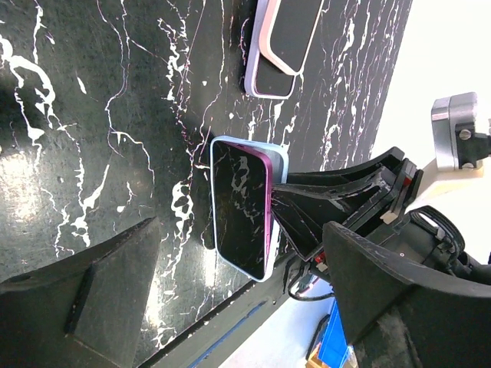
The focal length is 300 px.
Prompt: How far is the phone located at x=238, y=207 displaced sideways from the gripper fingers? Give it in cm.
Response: left: 0.7 cm

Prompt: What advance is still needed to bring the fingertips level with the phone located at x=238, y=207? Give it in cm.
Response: 9.2 cm

